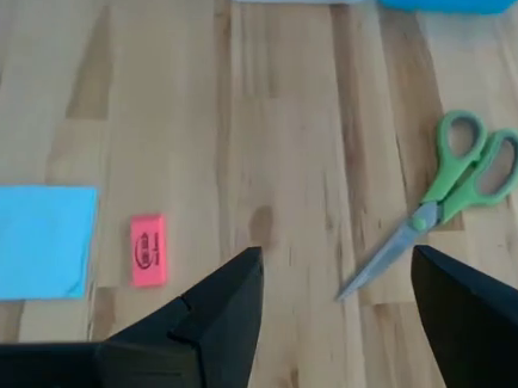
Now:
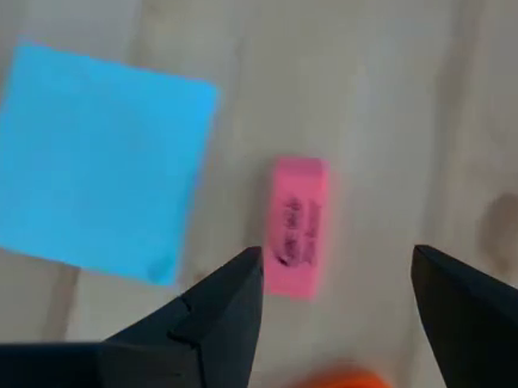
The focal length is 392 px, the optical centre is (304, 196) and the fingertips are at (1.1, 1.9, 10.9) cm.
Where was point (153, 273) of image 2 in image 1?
[69, 291]
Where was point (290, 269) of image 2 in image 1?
[146, 269]
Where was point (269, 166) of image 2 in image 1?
[127, 221]
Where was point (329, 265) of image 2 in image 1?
[170, 262]
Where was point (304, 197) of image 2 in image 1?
[150, 232]
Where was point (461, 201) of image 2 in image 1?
[237, 216]
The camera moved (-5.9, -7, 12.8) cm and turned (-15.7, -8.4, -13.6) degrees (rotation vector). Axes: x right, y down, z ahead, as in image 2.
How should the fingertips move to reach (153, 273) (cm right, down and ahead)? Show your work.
In image 1: (69, 291)
Lens distortion: small
Corrected for the turn = (69, 291) rotated by (15.7, 8.4, 13.6) degrees = (141, 133)
Shift in y = 133 − 273 = -140 px
Pixels from centre = 133 − 196 = -63 px
Depth = (focal length × move down − pixels from centre × move ahead) / shift = (392 × (-7) − (-63) × 12.8) / (-140) = (-2744 − (-806.4)) / (-140) = -1937.6 / (-140) = 13.8 cm
Right of the camera = (x − centre x) × depth / focal length = (153 − 304) × 13.8 / 392 = -5.3 cm
Down from the camera = (y − centre y) × depth / focal length = (273 − 196) × 13.8 / 392 = 2.7 cm
Offset = (right, down, depth) − fingertips = (-5.3, 2.7, 13.8) − (1.1, 1.9, 10.9) = (-6.4, 0.8, 2.9) cm
Between the fingers? no
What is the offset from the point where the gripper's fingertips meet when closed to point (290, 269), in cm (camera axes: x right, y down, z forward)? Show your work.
In image 1: (146, 269)
Lens distortion: small
Corrected for the turn = (146, 269) rotated by (15.7, 8.4, 13.6) degrees = (210, 130)
Shift in y = 130 − 269 = -139 px
Pixels from centre = 130 − 196 = -66 px
Depth = (focal length × move down − pixels from centre × move ahead) / shift = (392 × (-7) − (-66) × 12.8) / (-139) = (-2744 − (-844.8)) / (-139) = -1899.2 / (-139) = 13.7 cm
Right of the camera = (x − centre x) × depth / focal length = (290 − 304) × 13.7 / 392 = -0.5 cm
Down from the camera = (y − centre y) × depth / focal length = (269 − 196) × 13.7 / 392 = 2.6 cm
Offset = (right, down, depth) − fingertips = (-0.5, 2.6, 13.7) − (1.1, 1.9, 10.9) = (-1.6, 0.7, 2.8) cm
Between the fingers? no
